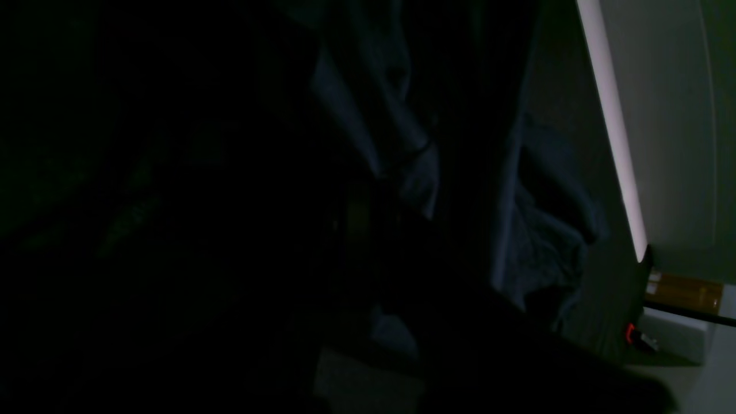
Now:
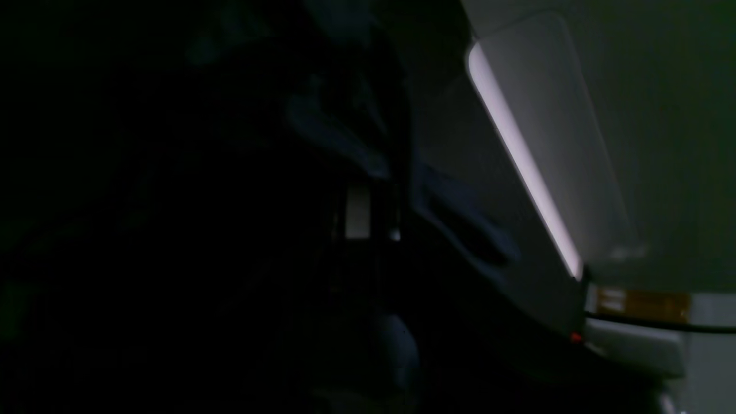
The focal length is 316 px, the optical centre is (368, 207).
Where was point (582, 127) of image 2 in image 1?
[713, 89]
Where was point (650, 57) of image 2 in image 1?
out of view
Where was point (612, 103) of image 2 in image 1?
out of view
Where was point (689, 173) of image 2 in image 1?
out of view
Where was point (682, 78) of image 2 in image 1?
out of view
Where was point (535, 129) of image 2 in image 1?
[645, 88]
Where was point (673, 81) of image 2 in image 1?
out of view
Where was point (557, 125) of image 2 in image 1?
[678, 83]
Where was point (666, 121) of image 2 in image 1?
out of view
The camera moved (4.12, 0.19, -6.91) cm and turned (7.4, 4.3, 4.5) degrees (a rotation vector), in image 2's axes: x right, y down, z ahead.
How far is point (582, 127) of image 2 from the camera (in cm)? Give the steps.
Same point in image 1: (713, 89)
Lens distortion: too large to triangulate
Depth ≈ 47.7 cm
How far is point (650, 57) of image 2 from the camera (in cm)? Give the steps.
Same point in image 1: out of view, so can't triangulate
Depth ≈ 37.4 cm
